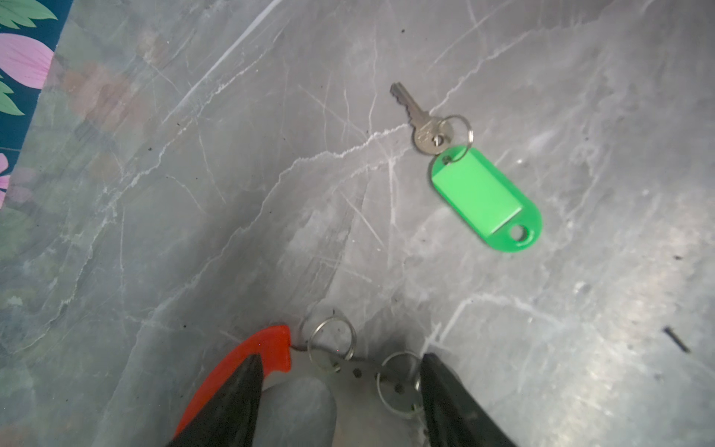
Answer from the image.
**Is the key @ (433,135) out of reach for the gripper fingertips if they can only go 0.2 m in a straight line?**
No

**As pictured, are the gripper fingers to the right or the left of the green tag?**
Left

